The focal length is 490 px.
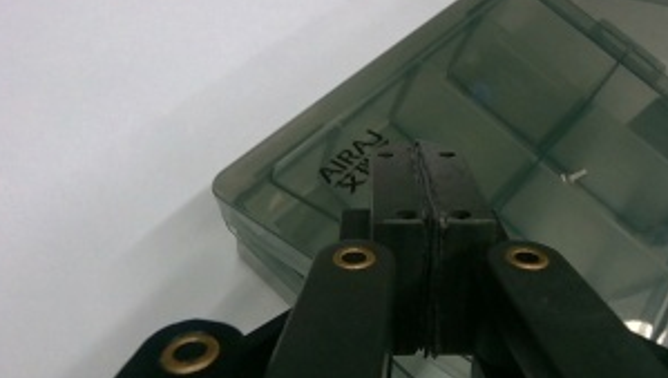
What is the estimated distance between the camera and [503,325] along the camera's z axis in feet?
0.225

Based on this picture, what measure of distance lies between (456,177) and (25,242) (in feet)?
0.514

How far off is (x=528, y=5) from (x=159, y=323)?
229 mm

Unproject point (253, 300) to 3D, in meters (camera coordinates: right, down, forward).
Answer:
(-0.029, 0.041, 0.181)

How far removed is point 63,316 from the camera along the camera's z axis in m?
0.170

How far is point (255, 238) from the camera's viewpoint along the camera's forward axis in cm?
15.3

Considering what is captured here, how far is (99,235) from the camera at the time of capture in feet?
0.604

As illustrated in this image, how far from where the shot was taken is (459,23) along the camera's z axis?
215mm

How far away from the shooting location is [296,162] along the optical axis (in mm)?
172

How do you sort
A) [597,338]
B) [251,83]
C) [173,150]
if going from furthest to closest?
[251,83] > [173,150] > [597,338]

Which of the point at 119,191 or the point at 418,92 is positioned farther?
the point at 418,92

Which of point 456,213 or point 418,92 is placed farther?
point 418,92

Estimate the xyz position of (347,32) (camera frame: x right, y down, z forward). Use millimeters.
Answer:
(7, -81, 253)

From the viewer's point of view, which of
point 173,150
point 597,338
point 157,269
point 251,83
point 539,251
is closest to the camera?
point 597,338

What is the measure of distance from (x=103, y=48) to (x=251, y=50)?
6.3cm

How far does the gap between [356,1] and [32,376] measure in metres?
0.221

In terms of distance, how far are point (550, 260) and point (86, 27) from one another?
0.224 metres

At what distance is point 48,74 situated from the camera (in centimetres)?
21.2

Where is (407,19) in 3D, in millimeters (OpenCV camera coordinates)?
(41, -93, 266)

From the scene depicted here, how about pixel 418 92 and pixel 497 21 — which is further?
pixel 497 21

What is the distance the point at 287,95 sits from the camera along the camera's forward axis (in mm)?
227

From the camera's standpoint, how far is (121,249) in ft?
0.601
